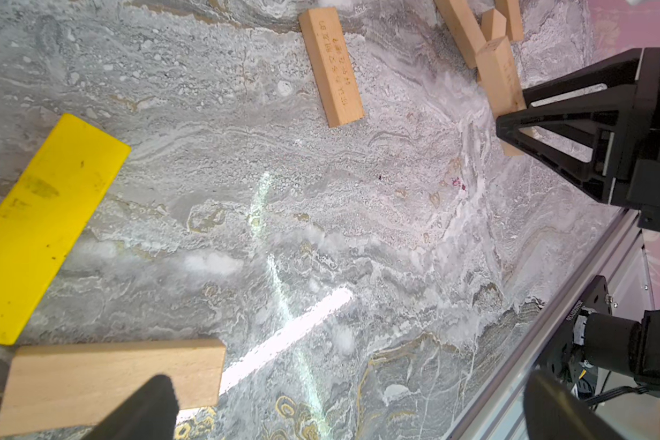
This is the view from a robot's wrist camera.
Input: How far is it, along the gripper's heading, from the fingertips to the slanted yellow block at pixel x=29, y=231? No need to be exact.
Output: 6 cm
Input: What's the sideways correction so the jaws line up with the slanted yellow block at pixel x=29, y=231? No need to be exact.
Output: 13 cm left
Input: How far to go forward till I'm level with the held wood block at pixel x=500, y=80? No need to be exact.
Output: 18 cm
Input: Looking at the image, is the held wood block at pixel x=500, y=80 situated on the gripper's left or right?
Output: right
